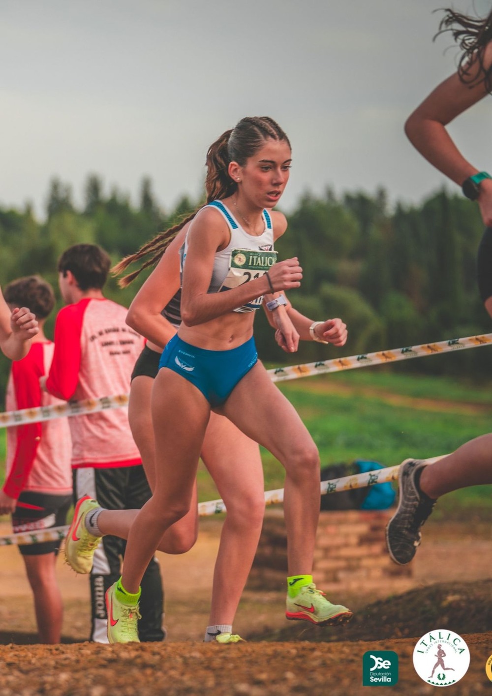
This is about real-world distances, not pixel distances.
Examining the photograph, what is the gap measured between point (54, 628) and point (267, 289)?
501 cm

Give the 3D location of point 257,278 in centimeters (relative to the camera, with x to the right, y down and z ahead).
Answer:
(4, -25, 699)

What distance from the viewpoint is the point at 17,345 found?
8508mm

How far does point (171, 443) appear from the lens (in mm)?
7270

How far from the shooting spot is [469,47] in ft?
22.2

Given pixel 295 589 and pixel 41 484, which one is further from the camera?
pixel 41 484

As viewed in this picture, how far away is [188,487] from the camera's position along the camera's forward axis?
7.47 m

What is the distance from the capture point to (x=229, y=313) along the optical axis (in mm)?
7461

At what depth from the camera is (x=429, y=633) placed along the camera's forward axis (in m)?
6.29

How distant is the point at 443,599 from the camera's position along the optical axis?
12.3 m

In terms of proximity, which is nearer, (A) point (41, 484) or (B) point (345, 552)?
(A) point (41, 484)

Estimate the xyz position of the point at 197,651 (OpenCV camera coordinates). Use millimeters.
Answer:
(-169, 1051, 6832)

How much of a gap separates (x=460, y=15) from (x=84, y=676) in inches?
103

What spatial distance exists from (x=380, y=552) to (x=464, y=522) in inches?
502

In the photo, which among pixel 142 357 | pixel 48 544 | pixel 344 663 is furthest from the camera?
pixel 48 544

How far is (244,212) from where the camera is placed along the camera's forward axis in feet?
24.4

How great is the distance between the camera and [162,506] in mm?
7539

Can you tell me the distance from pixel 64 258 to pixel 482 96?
460 centimetres

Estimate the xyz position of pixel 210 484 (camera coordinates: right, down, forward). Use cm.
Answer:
(-70, 271, 3916)

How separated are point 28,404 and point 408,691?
575cm

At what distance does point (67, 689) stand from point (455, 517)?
25845mm

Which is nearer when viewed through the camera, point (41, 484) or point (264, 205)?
point (264, 205)

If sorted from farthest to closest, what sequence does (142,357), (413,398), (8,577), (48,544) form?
(413,398), (8,577), (48,544), (142,357)
